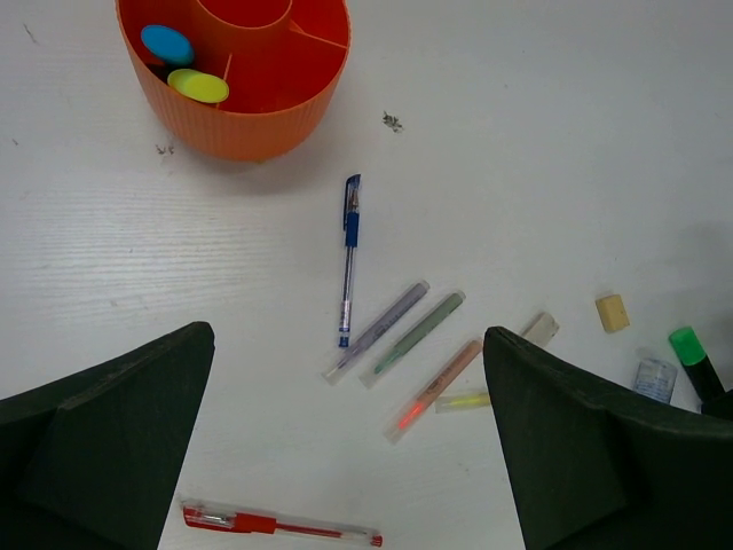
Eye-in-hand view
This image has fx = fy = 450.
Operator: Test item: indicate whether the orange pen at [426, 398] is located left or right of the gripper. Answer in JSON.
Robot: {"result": "right"}
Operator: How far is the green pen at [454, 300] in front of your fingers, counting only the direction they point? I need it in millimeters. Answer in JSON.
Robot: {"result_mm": 154}
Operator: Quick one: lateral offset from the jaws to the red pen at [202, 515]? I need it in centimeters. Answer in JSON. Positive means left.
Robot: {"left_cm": 10.7}
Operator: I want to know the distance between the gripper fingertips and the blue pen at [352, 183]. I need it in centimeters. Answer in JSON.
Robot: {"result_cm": 25.9}
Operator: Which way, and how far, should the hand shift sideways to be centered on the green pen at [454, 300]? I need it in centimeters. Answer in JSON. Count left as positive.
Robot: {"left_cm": -8.5}
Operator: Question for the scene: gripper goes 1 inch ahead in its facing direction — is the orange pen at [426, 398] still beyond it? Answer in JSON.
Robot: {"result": true}
